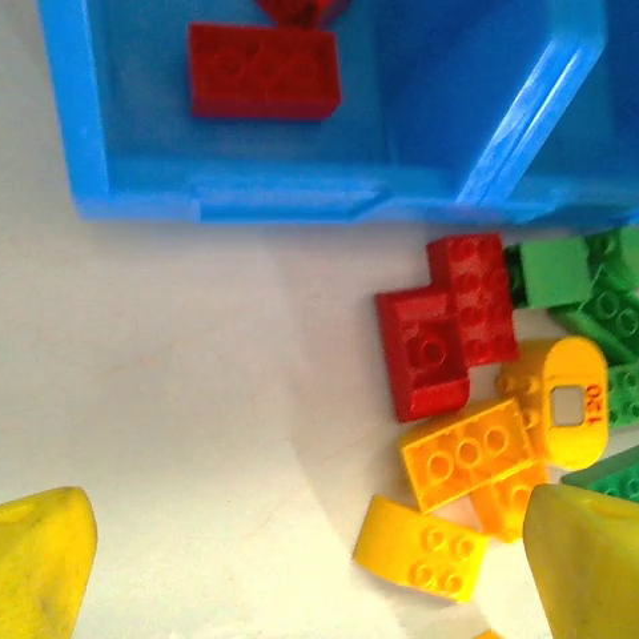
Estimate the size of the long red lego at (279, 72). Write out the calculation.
Real size ≈ 6.4 cm
Opposite edges: (189, 69), (338, 74)
Size in the image = √((338 - 189)² + (74 - 69)²) = 149 px
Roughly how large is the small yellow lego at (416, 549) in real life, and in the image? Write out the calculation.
Real size ≈ 5.8 cm
Opposite edges: (362, 530), (478, 572)
Size in the image = √((478 - 362)² + (572 - 530)²) = 123 px
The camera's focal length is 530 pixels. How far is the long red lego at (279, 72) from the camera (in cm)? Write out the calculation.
Depth = focal length × real size / size in the image = 530 × 6.4 / 149 = 22.8 cm
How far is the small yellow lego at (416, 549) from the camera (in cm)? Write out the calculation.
Depth = focal length × real size / size in the image = 530 × 5.8 / 123 = 25.0 cm
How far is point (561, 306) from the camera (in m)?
0.273
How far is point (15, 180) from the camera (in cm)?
21.3
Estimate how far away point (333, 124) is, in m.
0.253
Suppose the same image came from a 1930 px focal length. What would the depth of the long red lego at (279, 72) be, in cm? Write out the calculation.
Depth = focal length × real size / size in the image = 1930 × 6.4 / 149 = 82.9 cm
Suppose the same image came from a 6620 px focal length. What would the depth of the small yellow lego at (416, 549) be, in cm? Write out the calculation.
Depth = focal length × real size / size in the image = 6620 × 5.8 / 123 = 312.2 cm
